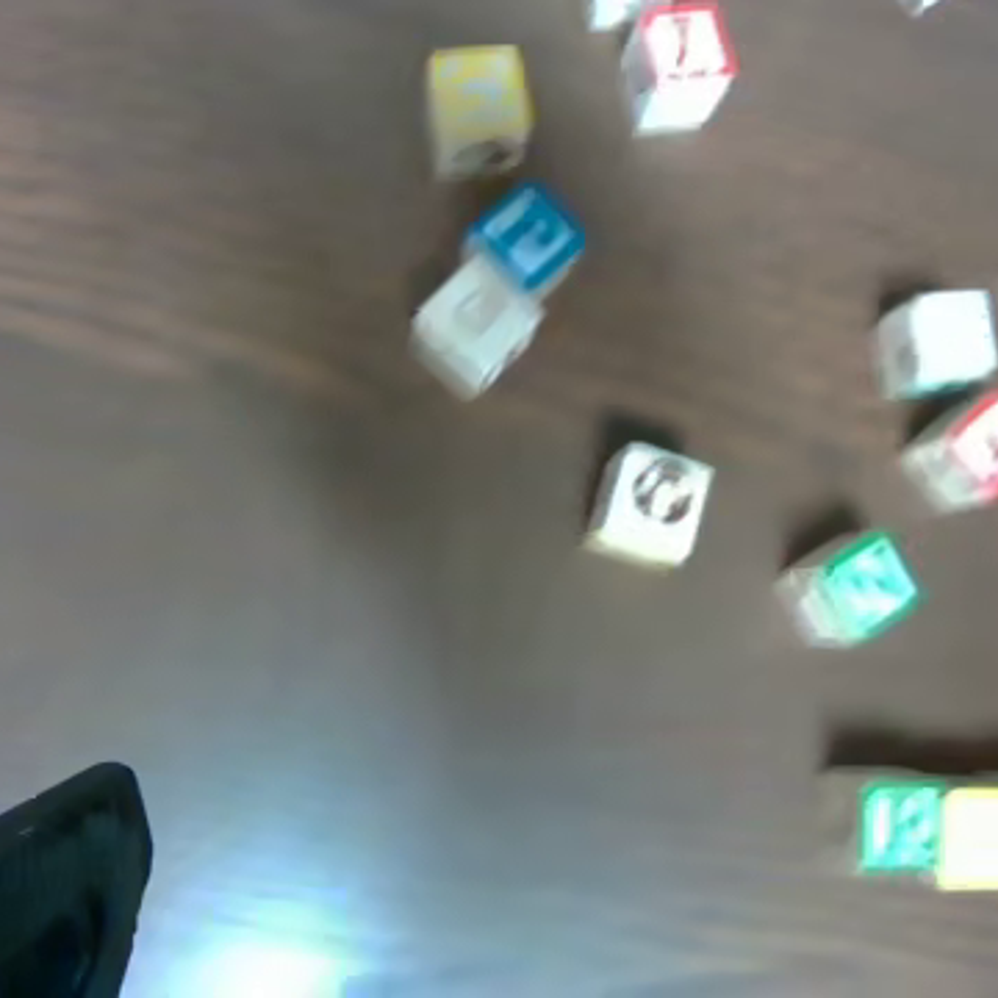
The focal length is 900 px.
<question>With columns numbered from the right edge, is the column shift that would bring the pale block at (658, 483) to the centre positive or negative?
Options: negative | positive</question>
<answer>positive</answer>
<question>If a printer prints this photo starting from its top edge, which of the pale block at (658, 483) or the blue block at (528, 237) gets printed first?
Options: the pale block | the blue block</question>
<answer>the blue block</answer>
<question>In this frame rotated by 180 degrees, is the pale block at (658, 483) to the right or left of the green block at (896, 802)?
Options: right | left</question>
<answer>right</answer>
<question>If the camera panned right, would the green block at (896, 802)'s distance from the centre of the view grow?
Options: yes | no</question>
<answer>no</answer>
